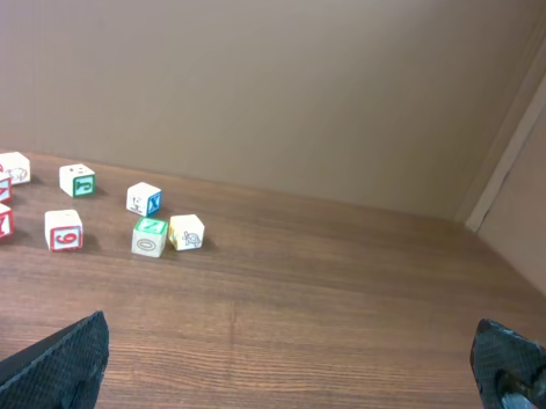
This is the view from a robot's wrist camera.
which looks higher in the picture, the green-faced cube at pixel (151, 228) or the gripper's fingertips The green-faced cube at pixel (151, 228)
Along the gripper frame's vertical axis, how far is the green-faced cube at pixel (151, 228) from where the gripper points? 0.125 metres down
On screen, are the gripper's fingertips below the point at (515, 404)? No
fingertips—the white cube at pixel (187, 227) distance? Approximately 0.353 metres
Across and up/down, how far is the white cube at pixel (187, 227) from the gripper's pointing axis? 0.120 metres left, 0.136 metres down
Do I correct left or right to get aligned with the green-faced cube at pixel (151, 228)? Left
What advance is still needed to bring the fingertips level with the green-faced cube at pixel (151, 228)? Approximately 0.281 metres
